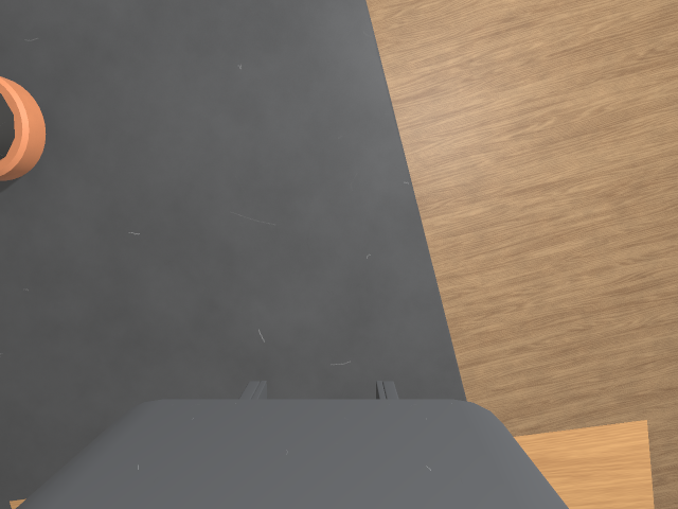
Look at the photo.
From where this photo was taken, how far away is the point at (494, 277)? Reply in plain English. The depth of the point at (494, 277) is 1275 mm.
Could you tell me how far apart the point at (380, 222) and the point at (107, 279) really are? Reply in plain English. In the real scene, the point at (380, 222) and the point at (107, 279) are separated by 256 mm, point to point.
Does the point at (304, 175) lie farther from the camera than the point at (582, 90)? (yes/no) no
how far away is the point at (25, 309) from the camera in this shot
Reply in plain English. In camera coordinates, the point at (25, 309) has a depth of 358 mm.
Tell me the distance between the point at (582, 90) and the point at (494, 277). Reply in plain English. Taking depth into account, the point at (582, 90) and the point at (494, 277) are 642 mm apart.
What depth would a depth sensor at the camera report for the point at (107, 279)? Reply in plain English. The point at (107, 279) lies at roughly 351 mm from the camera.
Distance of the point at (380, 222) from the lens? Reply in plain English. The point at (380, 222) appears at a camera distance of 333 mm.
